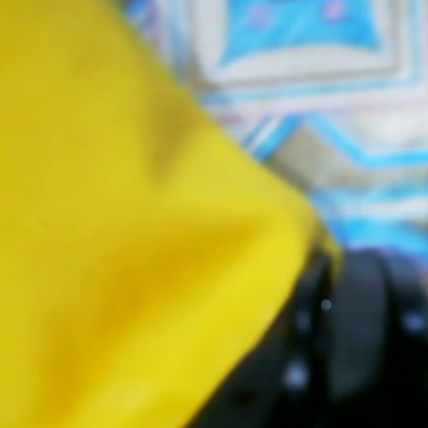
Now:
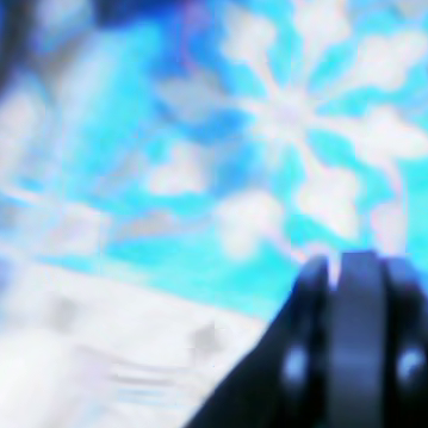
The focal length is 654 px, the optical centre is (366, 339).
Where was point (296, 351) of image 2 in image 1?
on the gripper
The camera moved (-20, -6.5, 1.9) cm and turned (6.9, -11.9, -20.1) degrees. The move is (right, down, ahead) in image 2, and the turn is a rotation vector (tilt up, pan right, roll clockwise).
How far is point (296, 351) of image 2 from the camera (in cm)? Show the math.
In image 1: it moves with the camera, so can't triangulate
Depth by eye ≈ 9.3 cm
